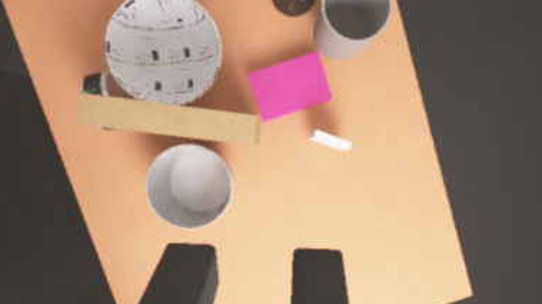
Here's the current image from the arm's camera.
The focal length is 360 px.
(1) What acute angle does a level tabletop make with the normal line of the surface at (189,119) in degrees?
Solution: 90°
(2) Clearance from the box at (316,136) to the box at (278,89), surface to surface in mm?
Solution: 39 mm
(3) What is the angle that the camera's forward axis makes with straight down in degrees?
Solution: 1°
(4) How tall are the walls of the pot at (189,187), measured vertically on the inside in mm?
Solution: 94 mm
